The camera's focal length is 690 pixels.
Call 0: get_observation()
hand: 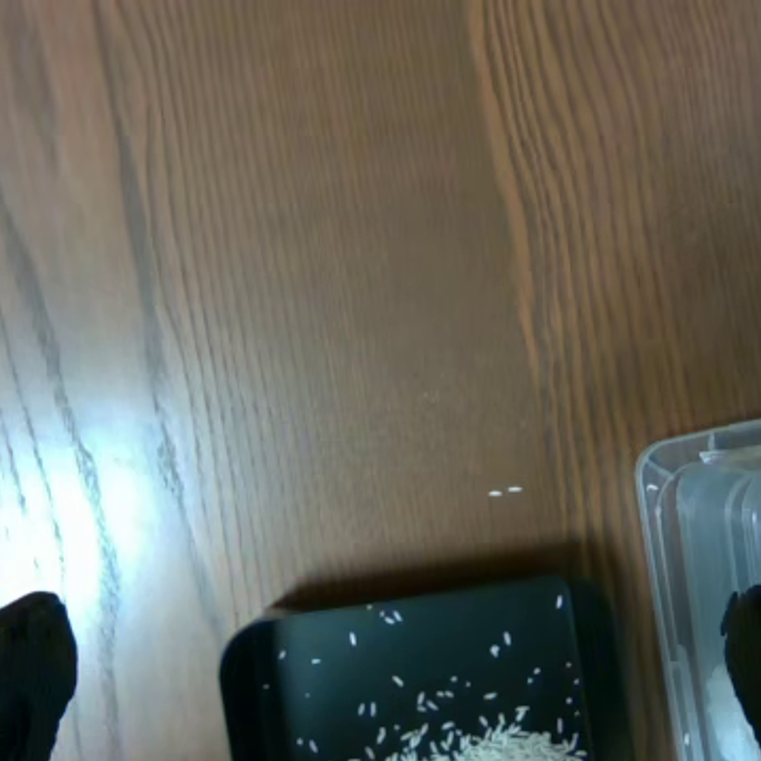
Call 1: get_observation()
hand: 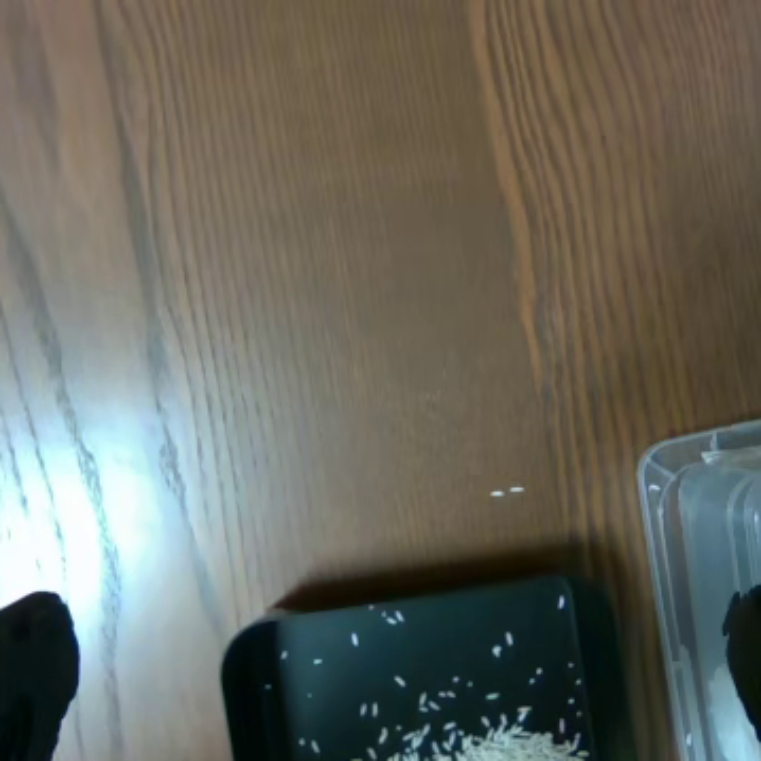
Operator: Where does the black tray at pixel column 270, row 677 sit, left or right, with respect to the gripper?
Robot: left
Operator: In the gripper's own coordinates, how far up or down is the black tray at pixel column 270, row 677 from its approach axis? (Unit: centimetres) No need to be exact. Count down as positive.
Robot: +22
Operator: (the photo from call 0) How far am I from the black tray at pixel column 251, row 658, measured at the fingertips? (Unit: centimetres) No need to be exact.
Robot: 29
